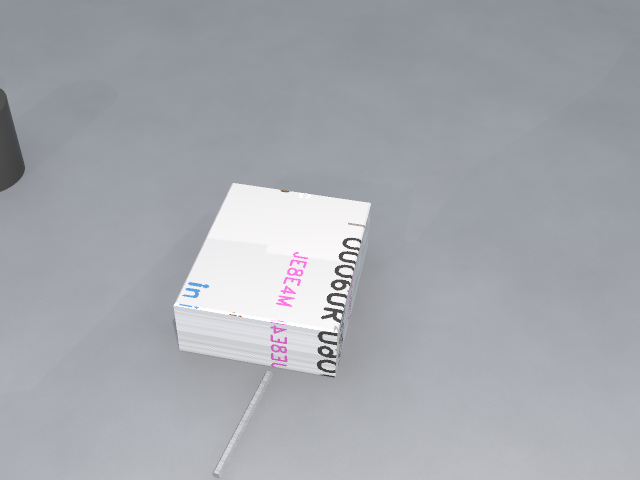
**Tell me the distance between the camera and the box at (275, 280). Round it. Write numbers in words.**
Fourteen inches

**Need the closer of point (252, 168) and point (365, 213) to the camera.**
Point (365, 213)

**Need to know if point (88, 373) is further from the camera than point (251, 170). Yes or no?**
No

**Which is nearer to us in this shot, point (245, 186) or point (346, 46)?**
Point (245, 186)

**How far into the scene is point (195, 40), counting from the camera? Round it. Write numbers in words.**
Twenty-three inches

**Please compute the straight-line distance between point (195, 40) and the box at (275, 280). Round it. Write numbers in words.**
Eleven inches

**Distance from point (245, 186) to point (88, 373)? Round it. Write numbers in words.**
Five inches

